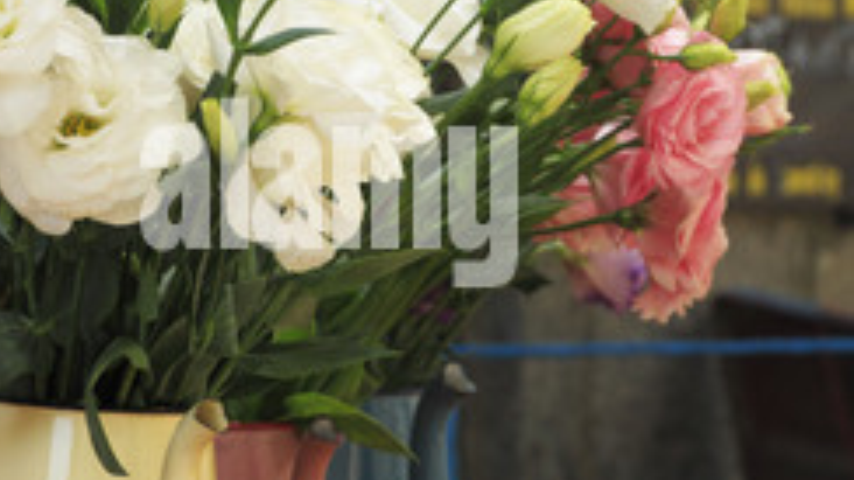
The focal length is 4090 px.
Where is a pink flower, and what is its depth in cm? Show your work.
Pixel: (666, 225)
Edges: (631, 134), (694, 303)
Apparent size = sqrt((694 - 631)**2 + (303 - 134)**2) = 180 px
Real size ~ 9.3 cm
Distance = focal length * real size / apparent size = 4090 * 9.3 / 180 = 211.3 cm
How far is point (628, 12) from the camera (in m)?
2.02
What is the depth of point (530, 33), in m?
1.89
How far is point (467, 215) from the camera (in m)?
1.98
